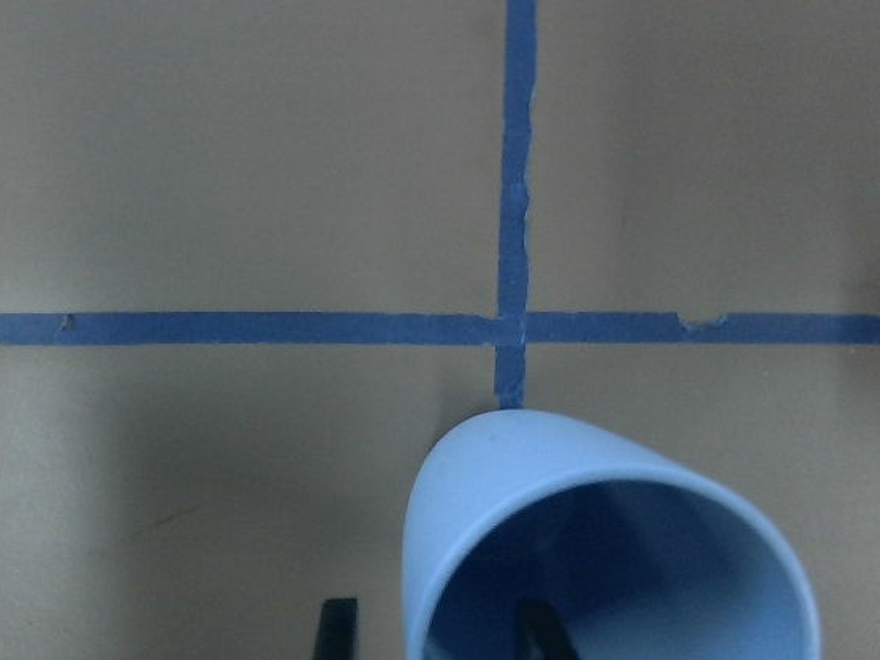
Operator: the move, not forward, that aims the claw at the cup?
Robot: right: 6.2 cm, up: 0.3 cm
Operator: How far ahead, along the approach direction, is the cup from the gripper fingers?
Robot: 2.1 cm
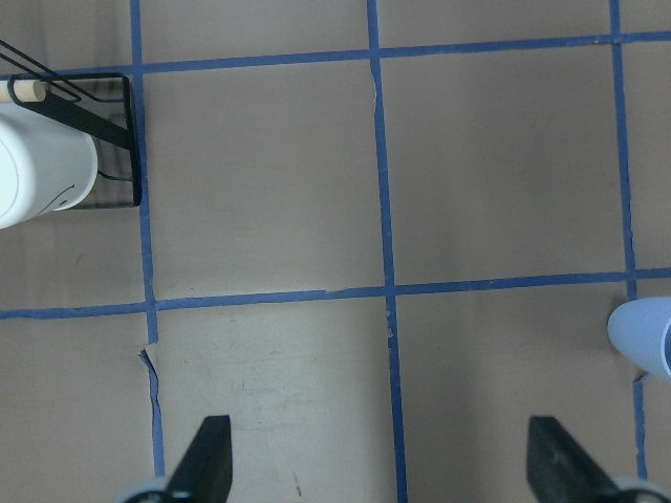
Operator: How far ahead, along the approach direction, is the cup at pixel (640, 324) from the gripper fingers?
Robot: 26.2 cm
